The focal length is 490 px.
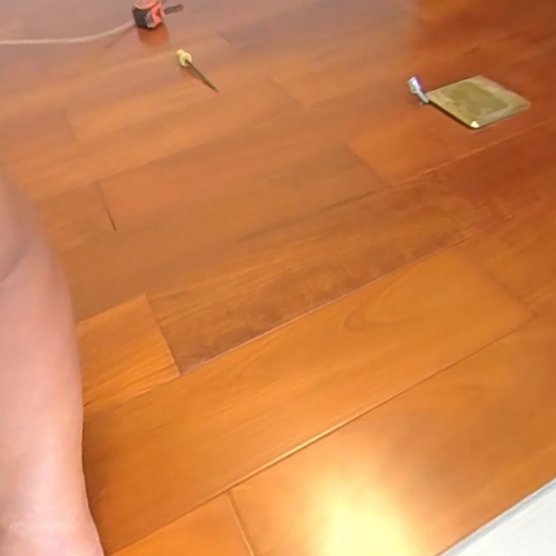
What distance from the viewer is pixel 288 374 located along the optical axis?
1.574 feet

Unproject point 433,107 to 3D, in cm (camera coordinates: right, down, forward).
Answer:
(25.0, -27.3, 78.0)

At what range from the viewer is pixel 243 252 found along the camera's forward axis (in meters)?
0.590

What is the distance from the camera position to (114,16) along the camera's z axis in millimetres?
1191

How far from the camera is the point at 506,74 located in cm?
84.6

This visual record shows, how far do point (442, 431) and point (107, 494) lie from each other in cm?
29.9

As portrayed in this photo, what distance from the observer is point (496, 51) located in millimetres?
880

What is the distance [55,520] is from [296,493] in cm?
18.5

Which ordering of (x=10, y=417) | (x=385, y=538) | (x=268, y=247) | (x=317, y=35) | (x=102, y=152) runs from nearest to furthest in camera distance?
(x=10, y=417) < (x=385, y=538) < (x=268, y=247) < (x=102, y=152) < (x=317, y=35)

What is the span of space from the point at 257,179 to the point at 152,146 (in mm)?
209

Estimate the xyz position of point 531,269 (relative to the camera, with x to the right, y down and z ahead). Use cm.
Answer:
(28.6, -1.0, 54.9)

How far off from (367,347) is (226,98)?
55.7cm

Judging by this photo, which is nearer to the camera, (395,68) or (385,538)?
(385,538)

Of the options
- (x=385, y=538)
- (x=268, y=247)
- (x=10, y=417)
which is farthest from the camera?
(x=268, y=247)

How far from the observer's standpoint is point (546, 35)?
914 millimetres

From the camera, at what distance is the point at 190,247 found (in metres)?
0.604

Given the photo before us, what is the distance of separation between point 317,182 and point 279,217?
9.1cm

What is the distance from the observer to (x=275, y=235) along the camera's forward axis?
0.610 metres

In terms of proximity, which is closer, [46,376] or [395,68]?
[46,376]

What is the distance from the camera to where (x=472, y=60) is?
866 millimetres

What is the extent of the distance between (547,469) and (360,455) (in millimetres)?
154

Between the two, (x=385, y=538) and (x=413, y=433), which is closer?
(x=385, y=538)

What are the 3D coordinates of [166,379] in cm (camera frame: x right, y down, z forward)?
(-11.2, 10.2, 48.8)
